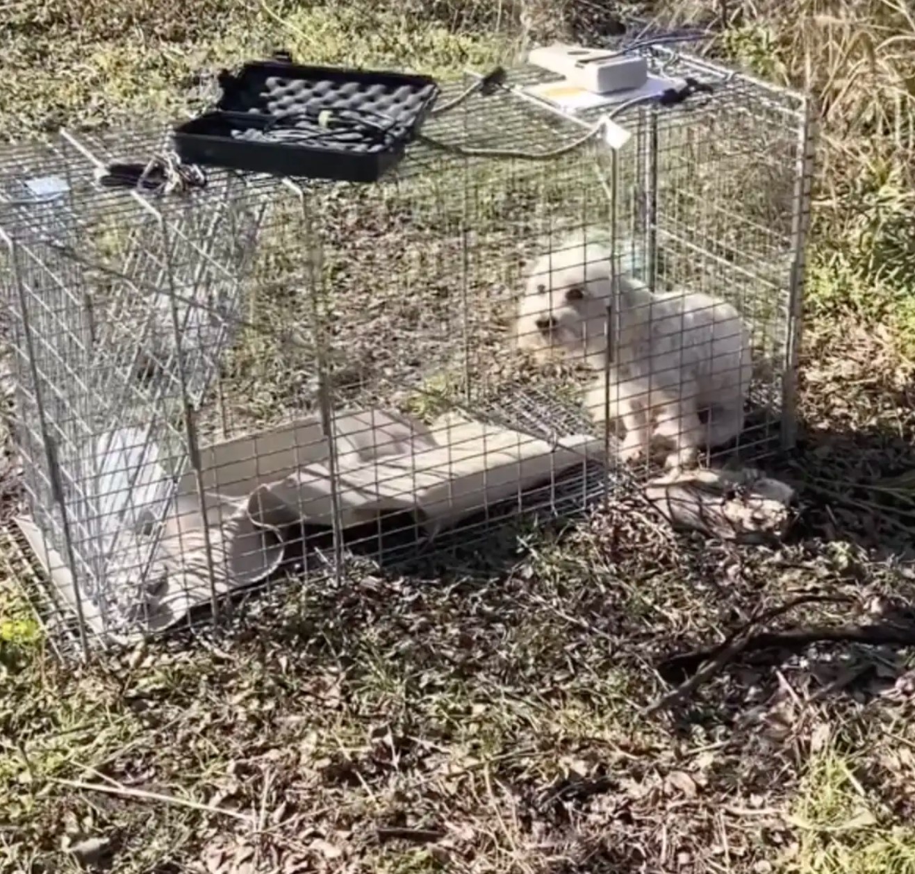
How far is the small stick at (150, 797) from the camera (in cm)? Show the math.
Edge pixels: (48, 778), (256, 820)
Physical size ~ 39.7 cm
Size in the image = sqrt((256 - 48)**2 + (820 - 778)**2) = 212 px
Focal length ~ 1460 px
Depth = focal length * physical size / size in the image = 1460 * 39.7 / 212 = 273.4 cm
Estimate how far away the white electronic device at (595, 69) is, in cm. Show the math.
Edge pixels: (527, 60), (647, 77)
Physical size ~ 26.9 cm
Size in the image = sqrt((647 - 527)**2 + (77 - 60)**2) = 121 px
Depth = focal length * physical size / size in the image = 1460 * 26.9 / 121 = 324.6 cm
